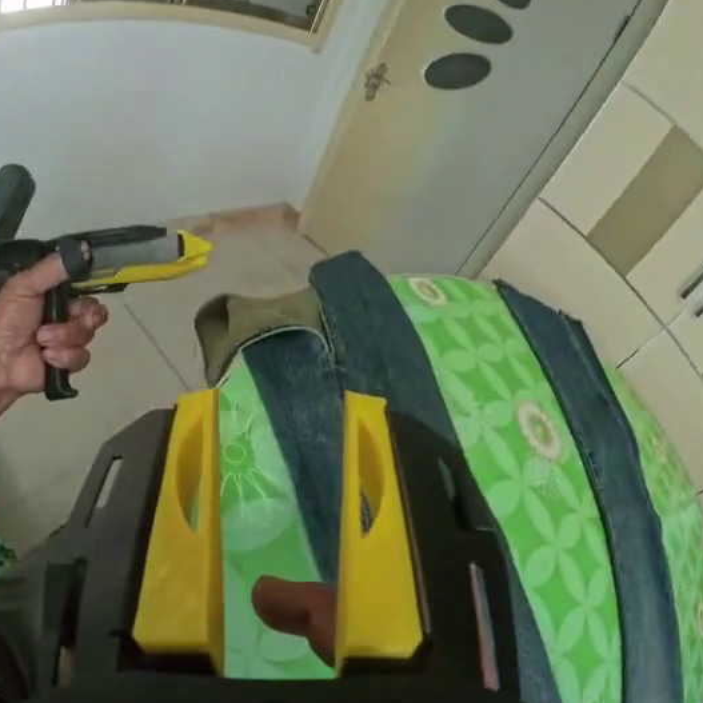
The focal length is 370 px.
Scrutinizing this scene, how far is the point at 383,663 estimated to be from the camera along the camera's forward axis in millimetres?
50

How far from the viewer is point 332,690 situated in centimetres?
3.9

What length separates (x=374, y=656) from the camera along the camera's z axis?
51 mm

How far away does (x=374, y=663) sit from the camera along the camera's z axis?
5.0 centimetres

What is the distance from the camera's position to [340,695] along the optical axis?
38mm

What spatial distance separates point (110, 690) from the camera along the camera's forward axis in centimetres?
3.1

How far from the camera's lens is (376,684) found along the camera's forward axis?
4.0 cm

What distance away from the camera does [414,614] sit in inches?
2.26
